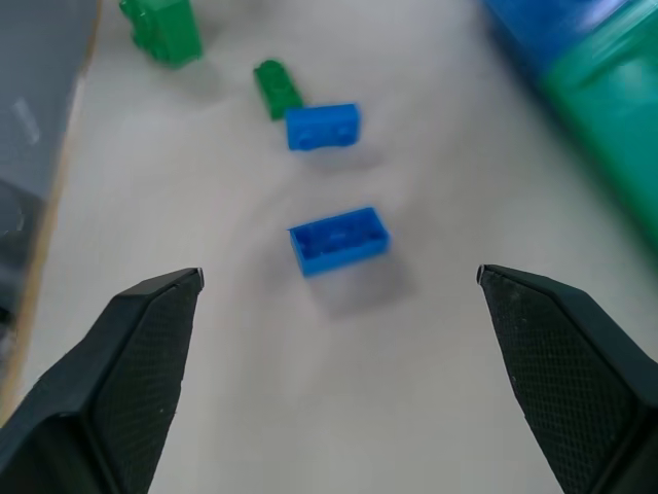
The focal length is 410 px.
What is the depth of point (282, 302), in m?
0.146
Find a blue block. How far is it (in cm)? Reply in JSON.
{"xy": [332, 242], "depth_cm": 15.2}
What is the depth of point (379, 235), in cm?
15.4
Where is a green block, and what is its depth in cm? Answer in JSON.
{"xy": [166, 31], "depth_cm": 19.6}
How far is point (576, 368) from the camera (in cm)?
6.6
